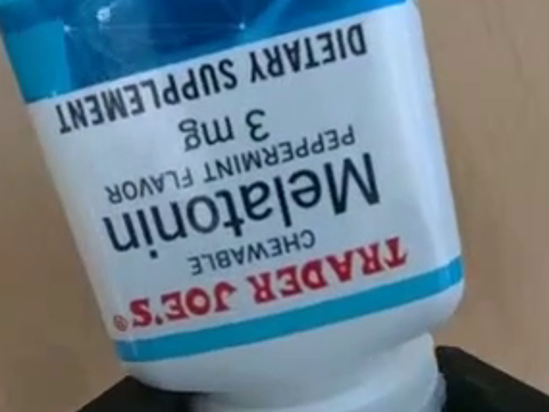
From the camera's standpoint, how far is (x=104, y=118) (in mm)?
71

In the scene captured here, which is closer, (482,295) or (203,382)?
(203,382)

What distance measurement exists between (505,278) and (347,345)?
0.059 meters

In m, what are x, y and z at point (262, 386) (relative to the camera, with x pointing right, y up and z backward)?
(-0.002, -0.023, -0.079)

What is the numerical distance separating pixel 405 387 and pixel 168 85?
0.051m

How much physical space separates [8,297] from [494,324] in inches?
3.77

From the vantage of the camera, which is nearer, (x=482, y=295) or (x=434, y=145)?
(x=434, y=145)

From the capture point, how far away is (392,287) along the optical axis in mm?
77

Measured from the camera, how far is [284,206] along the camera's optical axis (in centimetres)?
7.3

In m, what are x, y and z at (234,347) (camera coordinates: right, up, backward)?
(-0.005, -0.018, -0.076)

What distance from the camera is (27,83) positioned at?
0.073 m

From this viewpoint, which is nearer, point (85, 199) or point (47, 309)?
point (85, 199)

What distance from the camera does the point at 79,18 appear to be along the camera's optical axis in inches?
2.68

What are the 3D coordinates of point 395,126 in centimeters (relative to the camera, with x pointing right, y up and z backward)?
(1.4, 0.9, -7.3)

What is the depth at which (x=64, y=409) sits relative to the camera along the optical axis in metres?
0.121

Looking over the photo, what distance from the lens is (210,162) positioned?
72 millimetres

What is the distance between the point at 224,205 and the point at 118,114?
1.6 cm

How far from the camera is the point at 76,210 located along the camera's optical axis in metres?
0.076

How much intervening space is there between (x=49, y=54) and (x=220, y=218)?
2.6cm

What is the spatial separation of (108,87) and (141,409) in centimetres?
3.9

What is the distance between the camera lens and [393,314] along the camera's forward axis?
7.8 centimetres
